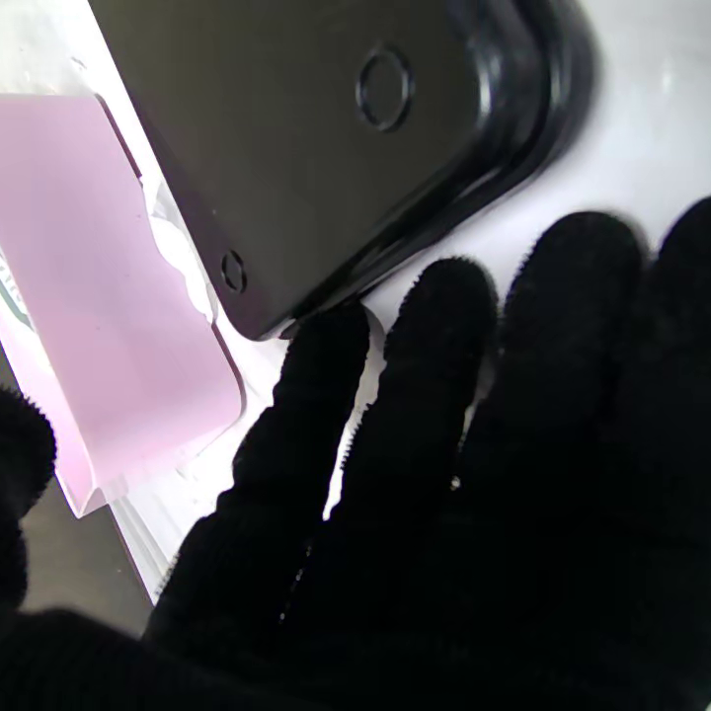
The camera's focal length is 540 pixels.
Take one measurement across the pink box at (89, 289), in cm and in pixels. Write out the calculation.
True span ≈ 15.5 cm
Opposite edges: (9, 96), (163, 466)
Apparent span = √((163 - 9)² + (466 - 96)²) = 401 px
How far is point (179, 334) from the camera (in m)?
0.201
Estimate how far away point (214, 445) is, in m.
0.249
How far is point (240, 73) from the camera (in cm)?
13.4
